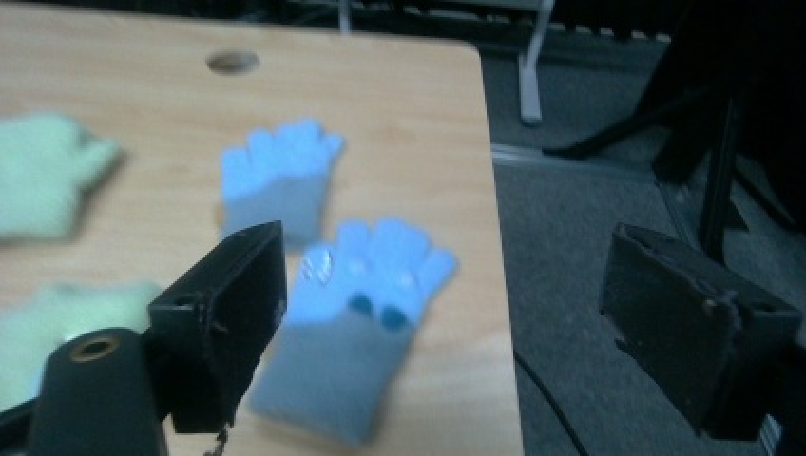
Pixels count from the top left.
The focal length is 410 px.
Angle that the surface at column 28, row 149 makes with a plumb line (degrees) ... 79
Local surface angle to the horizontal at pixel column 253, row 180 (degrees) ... 11
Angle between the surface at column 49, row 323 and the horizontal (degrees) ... 16
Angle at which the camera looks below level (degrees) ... 48
